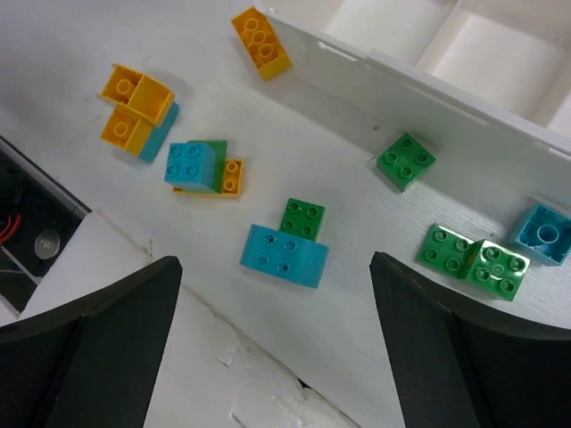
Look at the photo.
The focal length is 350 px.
The left-right offset of the green brick at (407, 160) with respect to the end effector is 9.8 centimetres to the right.
Distance from the fingertips to the yellow lego at (136, 93): 21.7 centimetres.
From the fingertips, the distance to the cyan lego at (280, 254) comes to 9.9 centimetres.
